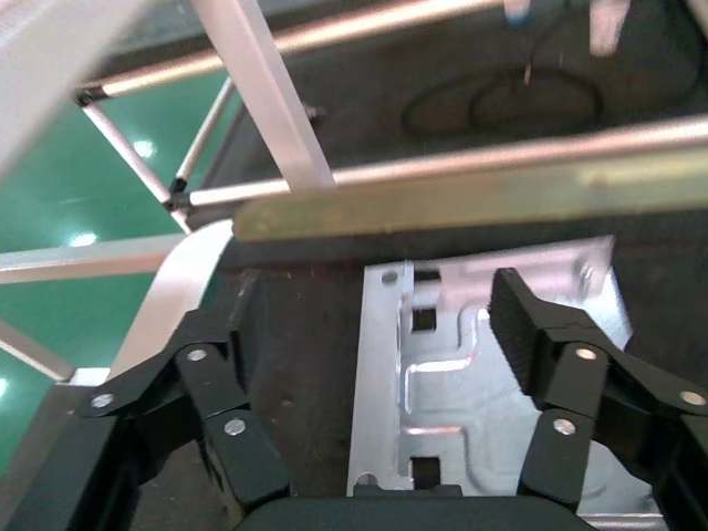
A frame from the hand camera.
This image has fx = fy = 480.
Behind the spot at pixel column 454, row 433, at a greater camera distance, sits the spot at pixel column 83, row 254, by 0.34 meters.
Behind the spot at pixel column 97, row 31, at a greater camera distance, sits the spot at pixel column 190, row 195, by 0.86 meters.
Behind the plate at pixel column 456, row 386, at a greater camera distance, sits the spot at pixel column 268, row 81, by 0.11 meters.
The straight-line distance between the spot at pixel column 454, row 433 and the plate at pixel column 456, row 386 is 0.02 meters.
The distance between the camera and the spot at pixel column 534, row 230 comes out to 0.26 meters.
The spot at pixel column 345, row 324 sits 0.26 meters from the camera.
The Euclidean distance from the spot at pixel column 268, row 81 to the spot at pixel column 83, row 254 measures 0.35 meters.
